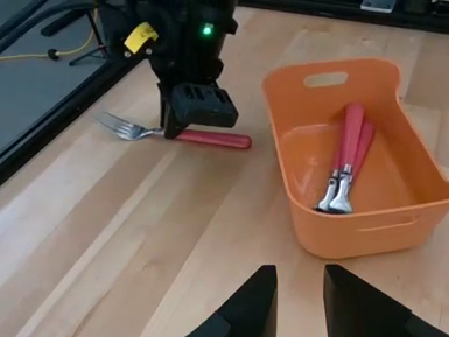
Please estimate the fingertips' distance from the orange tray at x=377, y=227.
199 mm

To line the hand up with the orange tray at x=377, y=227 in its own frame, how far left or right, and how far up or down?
77 mm to the right and 55 mm down

